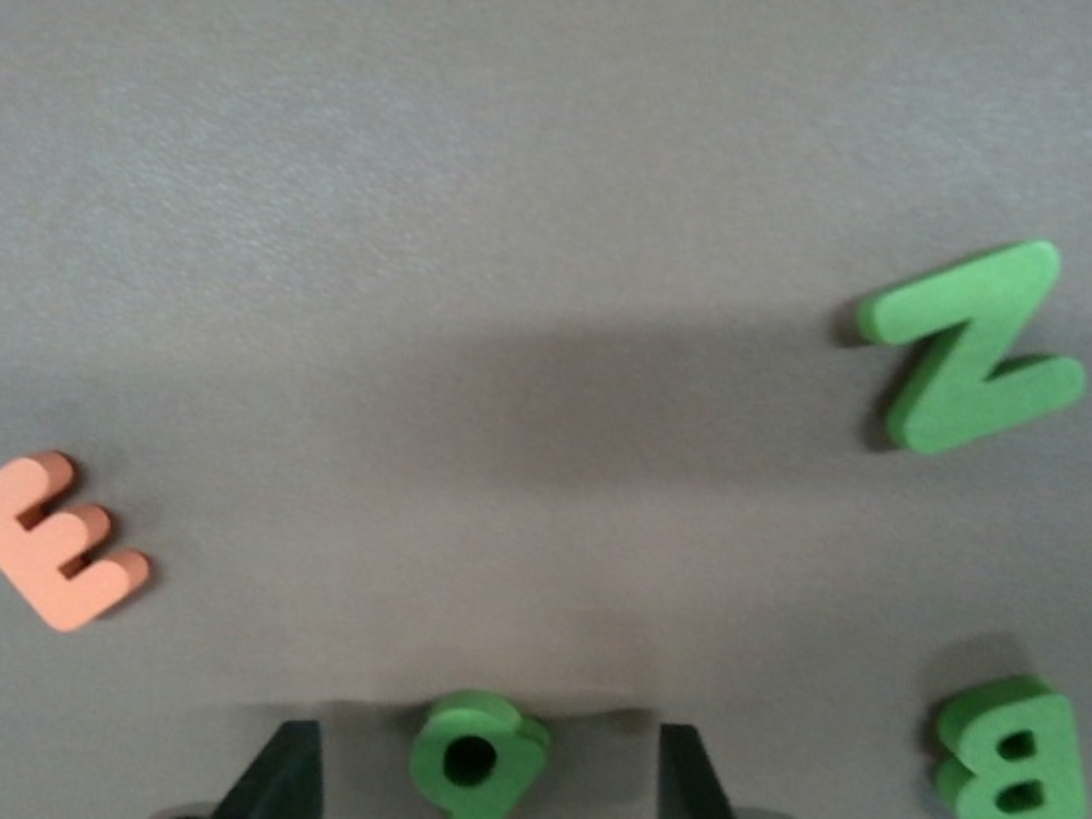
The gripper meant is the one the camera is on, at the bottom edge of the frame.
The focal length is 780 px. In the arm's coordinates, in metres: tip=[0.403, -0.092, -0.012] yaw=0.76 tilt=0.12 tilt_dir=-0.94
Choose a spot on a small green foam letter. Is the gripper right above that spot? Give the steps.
Small green foam letter: at (1008, 781)
Where the gripper would land: (487, 784)
Gap right in the picture ≈ 0.103 m
Gap up in the picture ≈ 0.005 m
Picture right, in the arm's axes = (cos(yaw), sin(yaw)) = (cos(0.76), sin(0.76)) = (0.725, 0.689)
Picture up, in the arm's axes = (-sin(yaw), cos(yaw)) = (-0.689, 0.725)
Move = gap right * picture right + gap up * picture up = 0.103 * (0.725, 0.689) + 0.005 * (-0.689, 0.725) = (0.071, 0.075) m
Goal = tip + move = (0.403, -0.092) + (0.071, 0.075) = (0.474, -0.017) m
Distance to move = sqrt(0.071^2 + 0.075^2) = 0.103 m
Lined up (within 0.02 m)? 0.103 >= 0.02, so no
